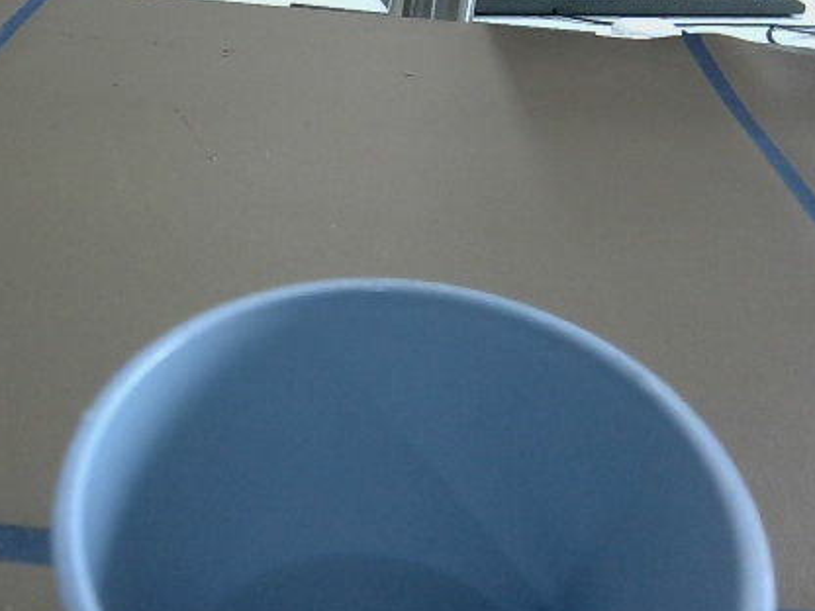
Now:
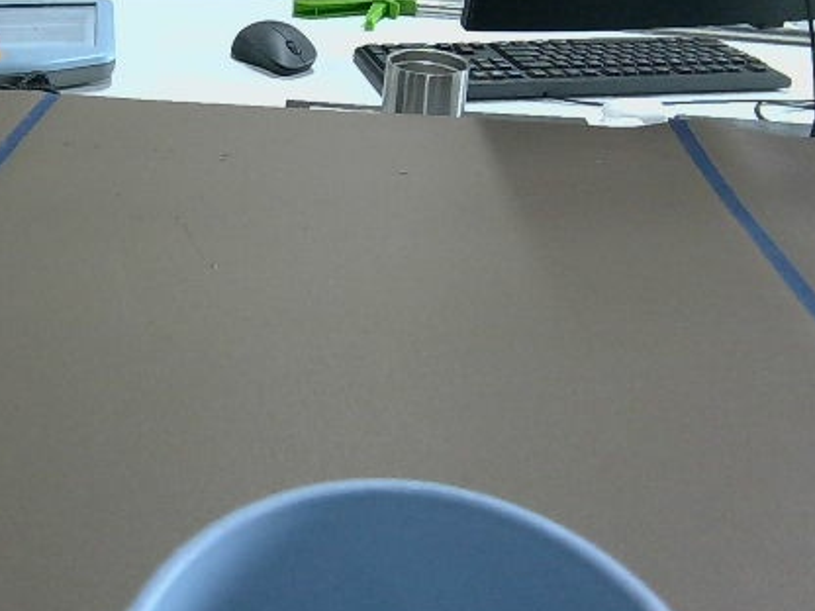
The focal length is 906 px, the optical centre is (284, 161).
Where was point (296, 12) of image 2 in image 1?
out of view
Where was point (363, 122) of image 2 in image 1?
[369, 24]
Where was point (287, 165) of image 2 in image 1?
[289, 63]
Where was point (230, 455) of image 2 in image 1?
hidden
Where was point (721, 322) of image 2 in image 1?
[725, 228]
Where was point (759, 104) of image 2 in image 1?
[771, 29]
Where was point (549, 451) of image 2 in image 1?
hidden
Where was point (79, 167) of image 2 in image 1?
[76, 57]
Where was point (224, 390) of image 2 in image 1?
[219, 275]
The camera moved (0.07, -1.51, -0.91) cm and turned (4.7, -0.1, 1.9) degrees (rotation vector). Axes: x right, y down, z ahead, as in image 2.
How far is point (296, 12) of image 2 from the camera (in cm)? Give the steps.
In image 1: out of view, so can't triangulate
Depth by eye ≈ 114.9 cm
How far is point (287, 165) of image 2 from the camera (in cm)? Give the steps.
In image 1: (289, 63)
Lens distortion: small
With the camera's turn undone = (289, 63) rotated by (-4.7, 0.1, -1.9) degrees = (289, 138)
Parallax in y = 138 − 165 = -27 px
Pixels from centre = 138 − 161 = -23 px
Depth = (focal length × move down − pixels from centre × move ahead) / parallax = (906 × (-1.51) − (-23) × (-0.91)) / (-27) = (-1368.06 − 20.93) / (-27) = -1388.99 / (-27) = 51.4 cm
